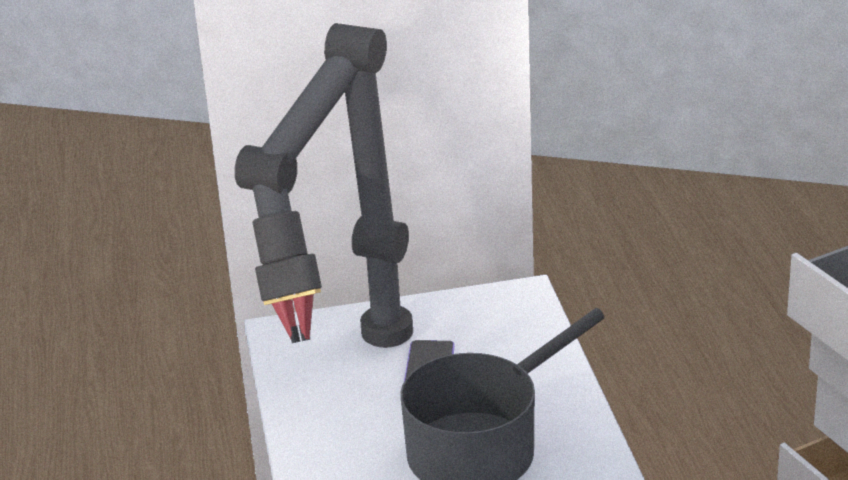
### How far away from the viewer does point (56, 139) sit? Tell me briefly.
Somewhere near 555 cm.

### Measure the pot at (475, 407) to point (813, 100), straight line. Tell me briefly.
They're about 258 cm apart.

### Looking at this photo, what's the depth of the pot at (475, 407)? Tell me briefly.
I'd say 267 cm.

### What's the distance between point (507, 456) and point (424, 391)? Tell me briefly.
Roughly 19 cm in a straight line.

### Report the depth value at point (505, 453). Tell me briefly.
Somewhere near 249 cm.

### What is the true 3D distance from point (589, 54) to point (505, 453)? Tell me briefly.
273 cm or so.

